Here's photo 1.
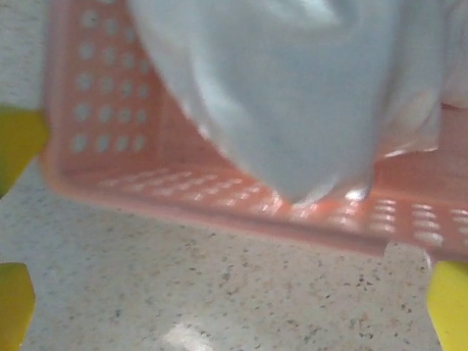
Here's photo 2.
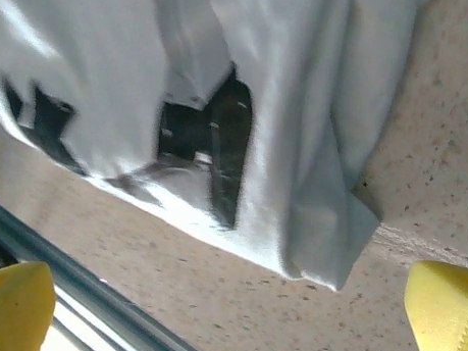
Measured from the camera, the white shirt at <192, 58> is 0.202 m away.
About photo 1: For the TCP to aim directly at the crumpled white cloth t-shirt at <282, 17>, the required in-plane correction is 0.020 m to the right and 0.046 m up.
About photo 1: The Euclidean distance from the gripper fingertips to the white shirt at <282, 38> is 0.089 m.
